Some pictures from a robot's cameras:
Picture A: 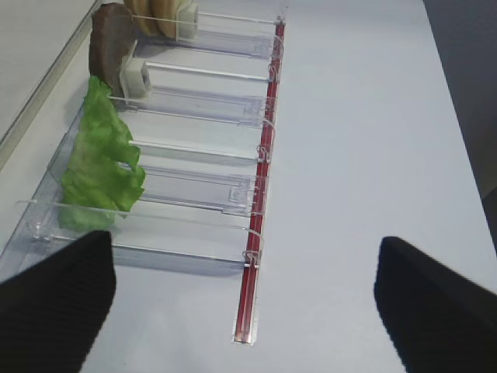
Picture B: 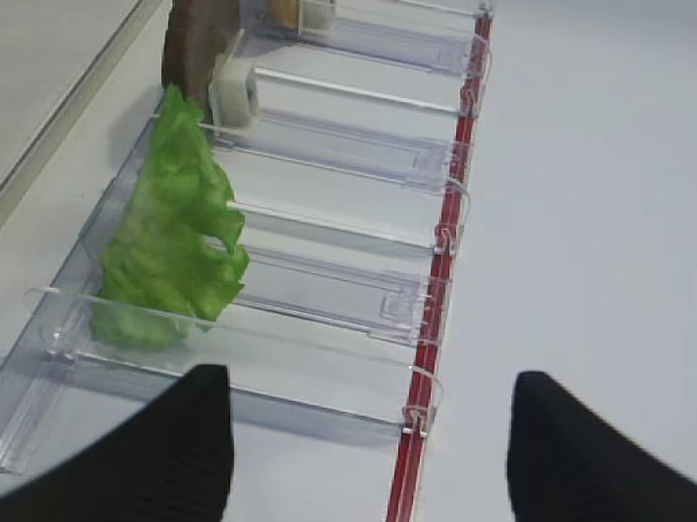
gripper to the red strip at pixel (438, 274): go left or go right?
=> right
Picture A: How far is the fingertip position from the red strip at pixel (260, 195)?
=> 21.6cm
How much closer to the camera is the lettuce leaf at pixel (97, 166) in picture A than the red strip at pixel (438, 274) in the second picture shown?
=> 7.7cm
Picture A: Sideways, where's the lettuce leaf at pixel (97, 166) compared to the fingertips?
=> 11.0cm to the left
